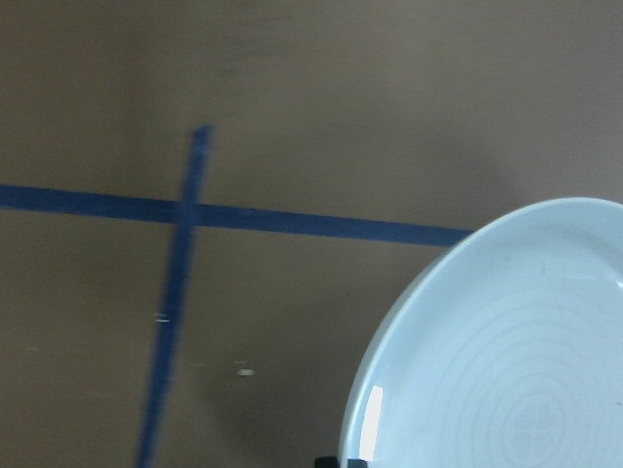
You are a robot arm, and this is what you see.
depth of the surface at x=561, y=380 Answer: ~7.7in.
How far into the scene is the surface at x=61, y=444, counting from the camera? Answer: ~7.4in.
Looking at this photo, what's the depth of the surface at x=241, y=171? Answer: ~7.9in.
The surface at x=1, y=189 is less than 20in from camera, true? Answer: Yes.
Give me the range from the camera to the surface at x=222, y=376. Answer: ~7.9in.
